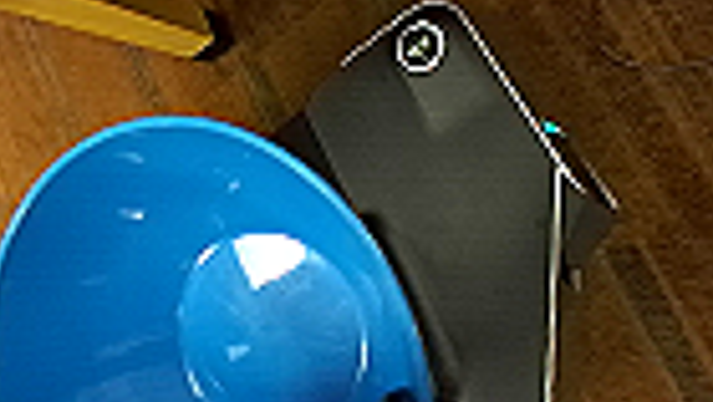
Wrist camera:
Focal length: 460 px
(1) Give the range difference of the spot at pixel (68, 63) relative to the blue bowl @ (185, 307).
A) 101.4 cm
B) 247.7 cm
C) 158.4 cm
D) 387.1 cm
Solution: A
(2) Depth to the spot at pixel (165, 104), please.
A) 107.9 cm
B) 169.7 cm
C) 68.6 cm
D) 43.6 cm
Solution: A
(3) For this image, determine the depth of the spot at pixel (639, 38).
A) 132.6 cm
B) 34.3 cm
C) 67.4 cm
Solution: C
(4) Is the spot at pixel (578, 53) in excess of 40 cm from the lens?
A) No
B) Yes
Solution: B
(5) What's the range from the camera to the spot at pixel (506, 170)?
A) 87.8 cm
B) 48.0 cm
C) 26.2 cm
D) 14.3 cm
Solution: B
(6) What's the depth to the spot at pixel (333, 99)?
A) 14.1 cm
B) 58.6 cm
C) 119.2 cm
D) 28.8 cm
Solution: B
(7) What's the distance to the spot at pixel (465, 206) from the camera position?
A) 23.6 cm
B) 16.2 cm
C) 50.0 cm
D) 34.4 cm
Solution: C
